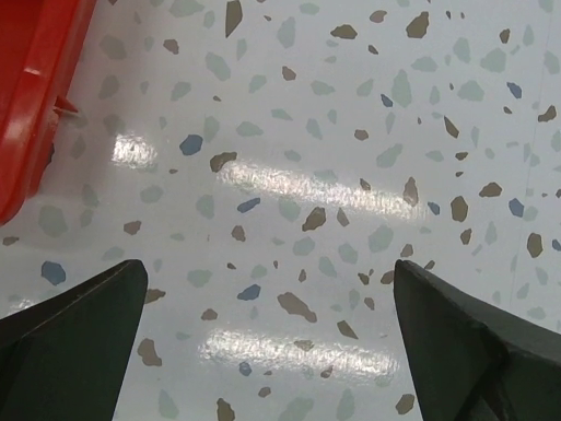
the depth at pixel (393, 211)? I need it in cm. Number only.
Answer: 30.0
Depth of pixel (297, 128) from the viewer? I need it in cm. Number only.
Answer: 28.8
Is the distance from the camera to pixel (199, 197) smaller than the distance from the camera to pixel (125, 327)?
Answer: no
Is pixel (384, 126) less than 70 centimeters out from the lens?
Answer: yes
If I'm looking through this camera, how far away is pixel (232, 381)? I need it in cm. Number only.
Answer: 27.8
